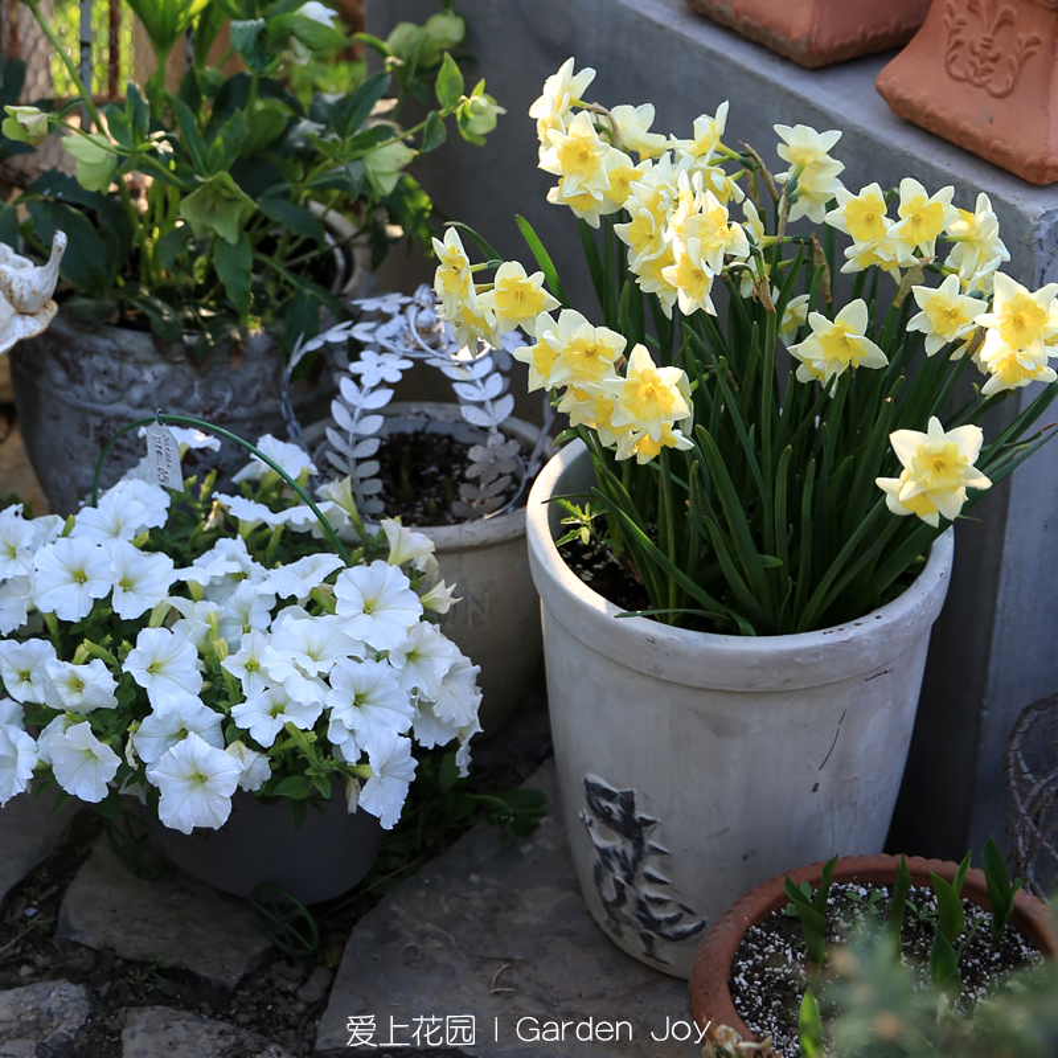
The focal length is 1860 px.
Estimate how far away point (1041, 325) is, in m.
0.966
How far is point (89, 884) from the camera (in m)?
1.352
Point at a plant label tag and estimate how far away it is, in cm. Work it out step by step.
Pixel: (163, 456)
Opposite edges: (155, 422), (172, 488)
Size in the image = √((172 − 155)² + (488 − 422)²) = 68 px
Real size ≈ 4.7 cm
Distance = focal length × real size / size in the image = 1860 × 4.7 / 68 = 128.6 cm
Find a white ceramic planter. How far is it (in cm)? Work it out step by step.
Pixel: (717, 743)
Opposite edges: (558, 747), (907, 735)
Size in the image = √((907 − 558)² + (747 − 735)²) = 349 px
Real size ≈ 21.9 cm
Distance = focal length × real size / size in the image = 1860 × 21.9 / 349 = 116.7 cm
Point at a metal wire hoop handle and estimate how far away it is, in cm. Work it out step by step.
Pixel: (224, 435)
Opposite edges: (118, 430), (351, 560)
Size in the image = √((351 − 118)² + (560 − 430)²) = 267 px
Real size ≈ 18.0 cm
Distance = focal length × real size / size in the image = 1860 × 18.0 / 267 = 125.4 cm
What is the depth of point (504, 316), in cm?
104.1
